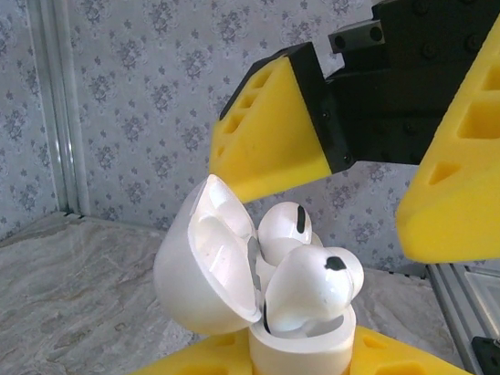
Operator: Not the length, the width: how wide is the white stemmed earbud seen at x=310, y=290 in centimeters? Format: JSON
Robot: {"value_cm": 1.7}
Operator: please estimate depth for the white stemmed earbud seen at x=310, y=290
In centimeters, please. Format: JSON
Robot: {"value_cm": 6.4}
